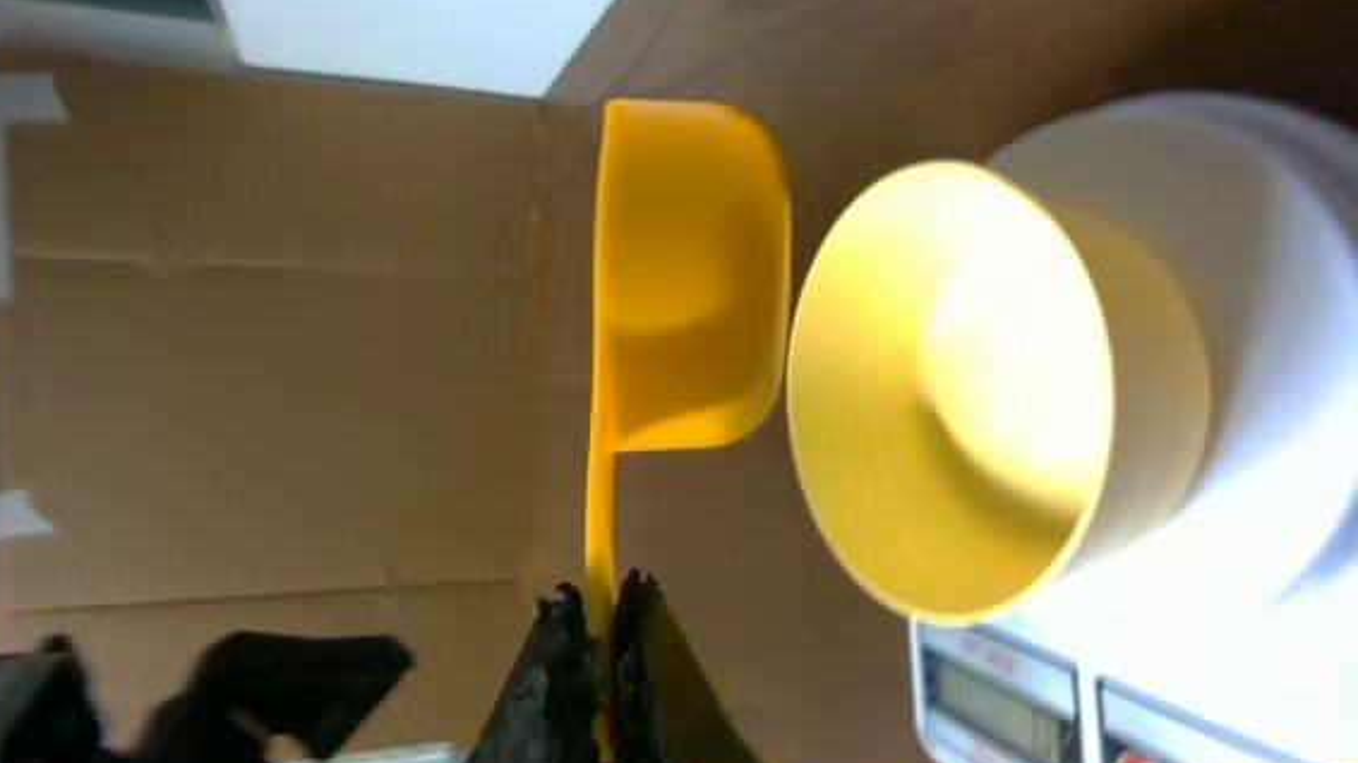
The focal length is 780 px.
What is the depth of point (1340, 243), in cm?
15.4
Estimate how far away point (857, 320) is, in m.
0.254
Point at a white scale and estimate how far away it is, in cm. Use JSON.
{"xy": [1152, 697], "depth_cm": 20.4}
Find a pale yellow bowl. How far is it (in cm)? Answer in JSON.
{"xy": [999, 361], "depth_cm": 22.5}
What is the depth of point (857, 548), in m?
0.234
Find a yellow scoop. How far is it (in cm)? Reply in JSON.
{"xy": [694, 238], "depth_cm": 11.4}
